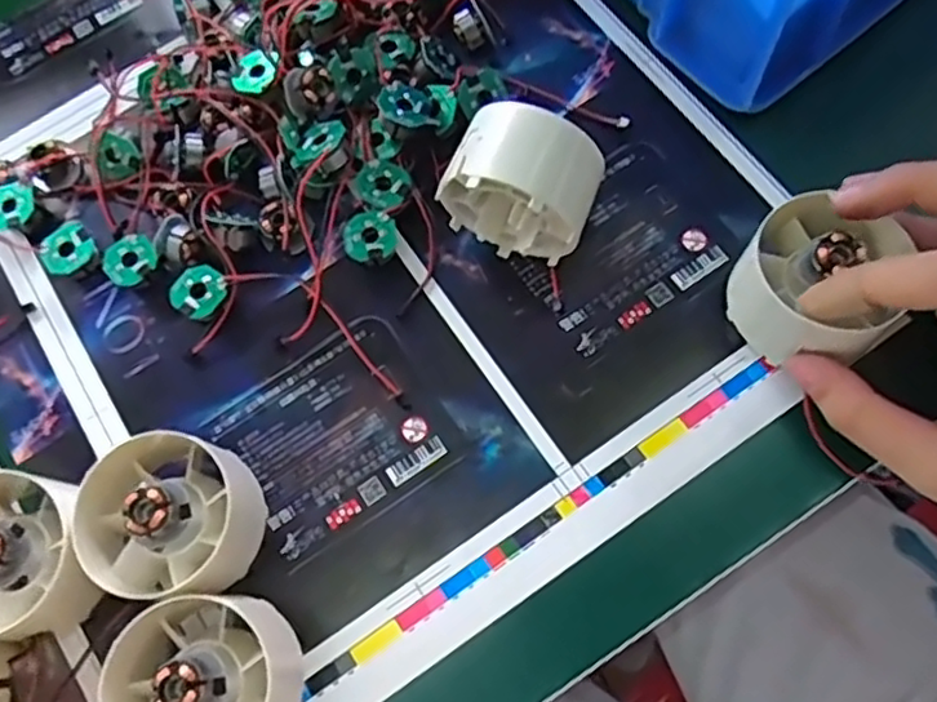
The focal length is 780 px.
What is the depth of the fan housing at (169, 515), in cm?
25.8
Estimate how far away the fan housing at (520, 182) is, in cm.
28.0
